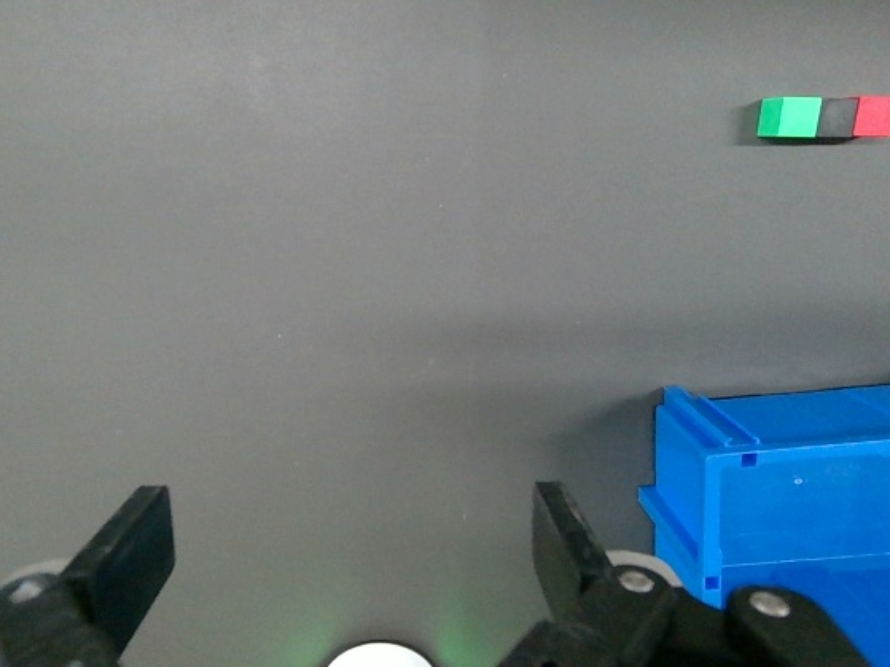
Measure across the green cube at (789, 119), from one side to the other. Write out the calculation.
Actual span ≈ 3.6 cm
Opposite edges: (789, 97), (789, 137)
Span in the image = 137 − 97 = 40 px
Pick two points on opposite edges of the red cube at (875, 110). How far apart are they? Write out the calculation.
Actual span ≈ 3.6 cm
Opposite edges: (875, 96), (875, 136)
Span in the image = 136 − 96 = 40 px
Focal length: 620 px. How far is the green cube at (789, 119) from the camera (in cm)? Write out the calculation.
Distance = focal length × actual span / span in the image = 620 × 3.6 / 40 = 55.8 cm
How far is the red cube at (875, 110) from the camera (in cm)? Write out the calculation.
Distance = focal length × actual span / span in the image = 620 × 3.6 / 40 = 55.8 cm
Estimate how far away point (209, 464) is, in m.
0.667
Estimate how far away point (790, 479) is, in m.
0.667
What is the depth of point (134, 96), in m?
0.587
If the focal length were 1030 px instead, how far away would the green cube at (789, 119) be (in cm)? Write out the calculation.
Distance = focal length × actual span / span in the image = 1030 × 3.6 / 40 = 92.7 cm
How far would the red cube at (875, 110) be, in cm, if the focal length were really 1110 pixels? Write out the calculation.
Distance = focal length × actual span / span in the image = 1110 × 3.6 / 40 = 99.9 cm
